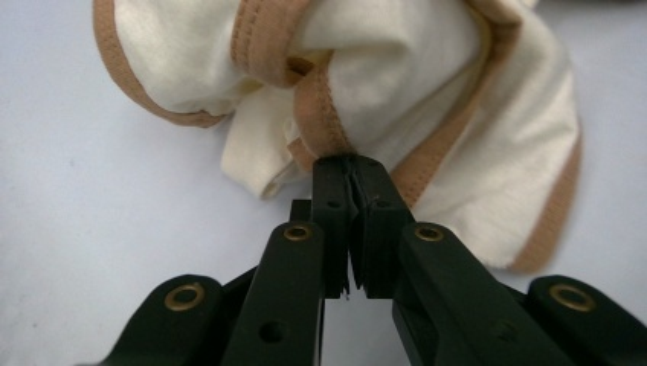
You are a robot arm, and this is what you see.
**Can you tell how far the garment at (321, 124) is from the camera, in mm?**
around 96mm

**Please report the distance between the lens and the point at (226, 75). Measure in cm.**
around 10.5cm

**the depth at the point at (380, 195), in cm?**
around 8.3cm

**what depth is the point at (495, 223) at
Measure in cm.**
around 9.4cm

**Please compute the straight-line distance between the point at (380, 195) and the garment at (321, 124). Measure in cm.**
around 2.8cm

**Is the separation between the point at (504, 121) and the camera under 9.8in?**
yes

